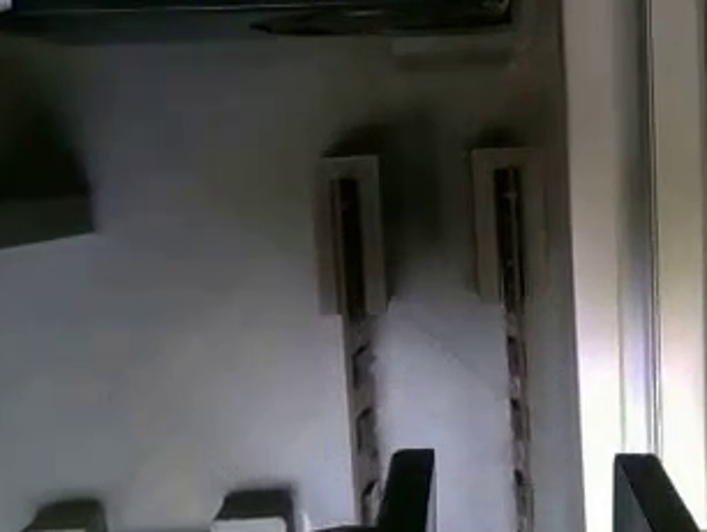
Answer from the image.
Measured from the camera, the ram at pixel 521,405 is 22.4 cm away.
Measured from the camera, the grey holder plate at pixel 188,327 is 23.1 cm away.
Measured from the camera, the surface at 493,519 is 23.2 cm away.
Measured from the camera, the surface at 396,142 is 22.2 cm away.
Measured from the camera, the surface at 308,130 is 22.3 cm away.
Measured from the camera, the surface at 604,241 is 22.4 cm away.
